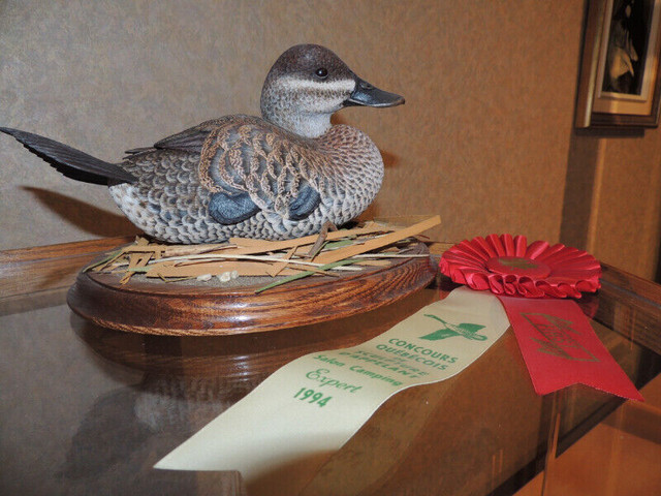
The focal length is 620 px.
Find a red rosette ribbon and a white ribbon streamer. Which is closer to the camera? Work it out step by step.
Red rosette ribbon: pixel (543, 307), depth ≈ 43.3 cm
White ribbon streamer: pixel (341, 393), depth ≈ 31.2 cm
Depths: 31.2 < 43.3
Answer: white ribbon streamer
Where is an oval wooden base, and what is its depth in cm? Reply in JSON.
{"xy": [244, 299], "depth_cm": 36.5}
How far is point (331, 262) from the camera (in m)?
0.42
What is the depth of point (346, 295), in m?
0.39
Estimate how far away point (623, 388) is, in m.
0.34
